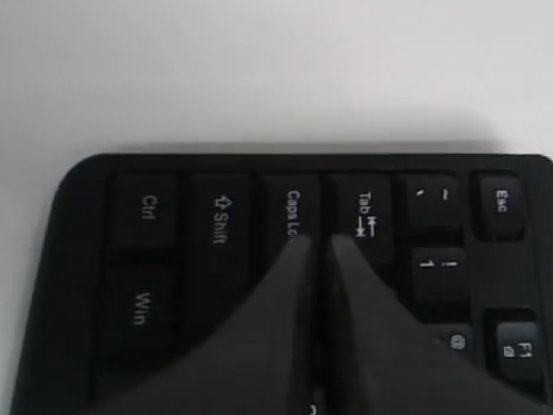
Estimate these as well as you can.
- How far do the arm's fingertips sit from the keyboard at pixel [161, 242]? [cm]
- 5.0 centimeters.
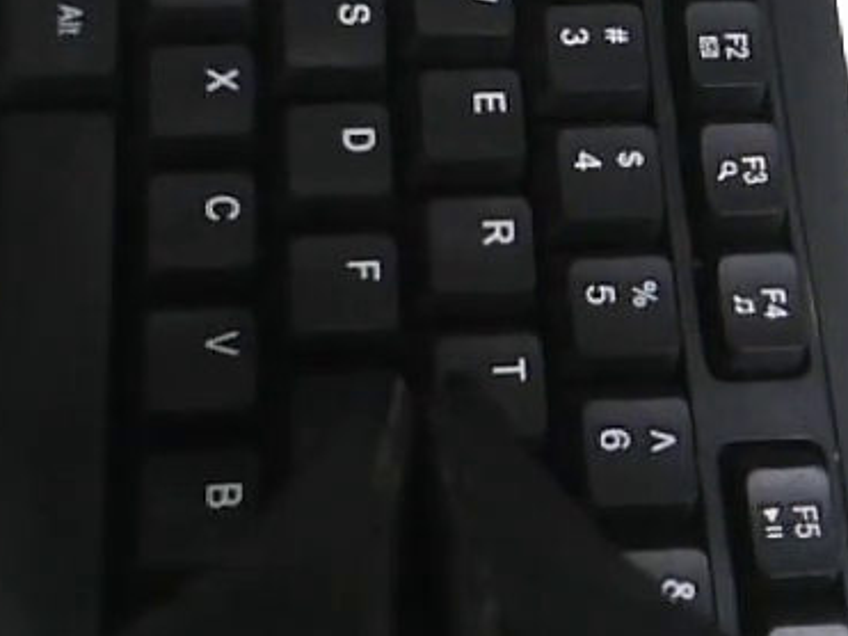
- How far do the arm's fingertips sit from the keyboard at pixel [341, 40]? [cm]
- 7.1 centimeters.
